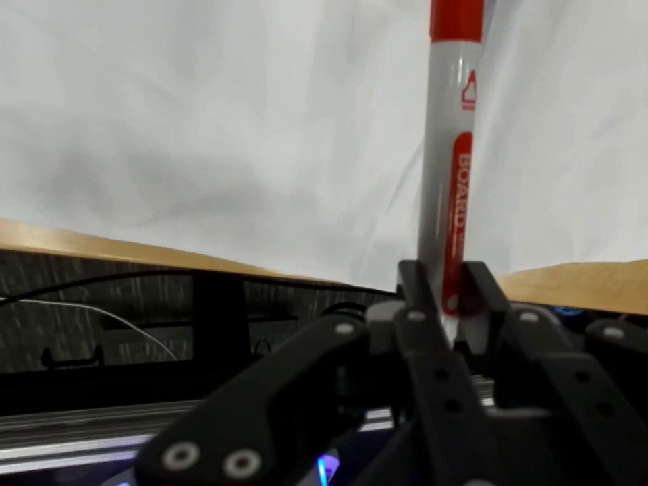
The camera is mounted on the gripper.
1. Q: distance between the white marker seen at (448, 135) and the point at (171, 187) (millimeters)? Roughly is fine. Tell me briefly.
Just about 160 millimetres.
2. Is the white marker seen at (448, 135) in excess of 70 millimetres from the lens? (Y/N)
Y
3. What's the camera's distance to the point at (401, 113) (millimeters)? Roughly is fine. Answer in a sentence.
Its depth is about 261 millimetres.
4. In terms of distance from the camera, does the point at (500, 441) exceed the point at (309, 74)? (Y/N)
N
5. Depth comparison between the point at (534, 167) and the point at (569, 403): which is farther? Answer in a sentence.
That would be the point at (534, 167).
